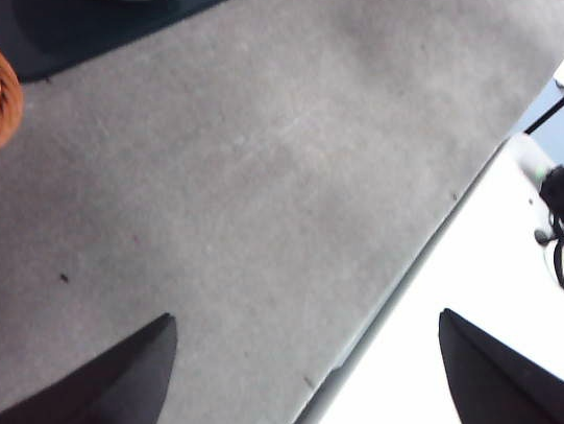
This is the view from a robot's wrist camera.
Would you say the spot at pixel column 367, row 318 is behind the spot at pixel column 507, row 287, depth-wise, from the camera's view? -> no
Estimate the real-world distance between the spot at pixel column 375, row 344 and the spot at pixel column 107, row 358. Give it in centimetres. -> 26.6
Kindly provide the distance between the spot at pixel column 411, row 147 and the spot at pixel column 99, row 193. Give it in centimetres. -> 26.5
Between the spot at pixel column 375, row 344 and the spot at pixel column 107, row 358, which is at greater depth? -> spot at pixel column 375, row 344
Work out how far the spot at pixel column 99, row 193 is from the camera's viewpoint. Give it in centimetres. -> 29.2
